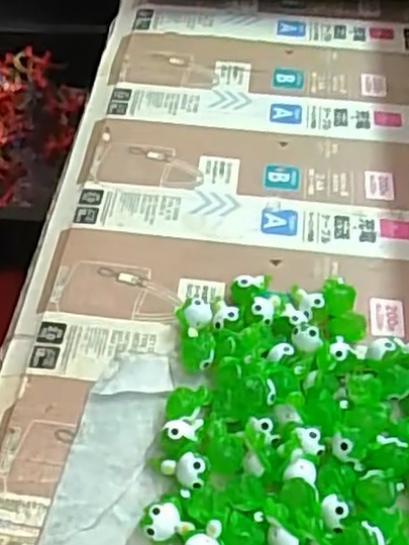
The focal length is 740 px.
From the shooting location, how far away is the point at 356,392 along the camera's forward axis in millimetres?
321

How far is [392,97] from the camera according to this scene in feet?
1.567

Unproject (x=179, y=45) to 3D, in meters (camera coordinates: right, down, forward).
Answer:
(-0.018, -0.155, 0.512)

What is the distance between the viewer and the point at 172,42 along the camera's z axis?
0.516 metres

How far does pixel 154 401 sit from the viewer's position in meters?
0.328

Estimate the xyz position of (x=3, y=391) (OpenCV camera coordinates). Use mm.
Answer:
(-93, 55, 335)

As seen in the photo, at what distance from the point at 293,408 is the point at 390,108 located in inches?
9.38

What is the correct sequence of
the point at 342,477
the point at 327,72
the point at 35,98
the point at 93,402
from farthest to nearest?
the point at 35,98, the point at 327,72, the point at 93,402, the point at 342,477

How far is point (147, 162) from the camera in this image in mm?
436

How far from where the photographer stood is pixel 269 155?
44.2 cm

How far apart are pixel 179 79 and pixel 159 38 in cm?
4.8

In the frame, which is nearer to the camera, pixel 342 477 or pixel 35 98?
pixel 342 477

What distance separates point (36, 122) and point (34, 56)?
9.0 centimetres

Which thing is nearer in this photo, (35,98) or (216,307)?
(216,307)

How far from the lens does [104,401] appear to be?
1.072ft

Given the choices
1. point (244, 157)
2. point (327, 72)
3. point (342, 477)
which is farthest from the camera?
point (327, 72)

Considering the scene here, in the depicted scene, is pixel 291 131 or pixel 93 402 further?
pixel 291 131

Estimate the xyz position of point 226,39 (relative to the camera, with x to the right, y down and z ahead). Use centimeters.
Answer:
(1.5, -16.1, 52.1)

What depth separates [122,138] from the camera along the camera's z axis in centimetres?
44.9

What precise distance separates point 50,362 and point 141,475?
2.88 inches

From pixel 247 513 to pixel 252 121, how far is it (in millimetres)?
261

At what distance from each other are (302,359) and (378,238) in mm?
106

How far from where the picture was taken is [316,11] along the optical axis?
541mm
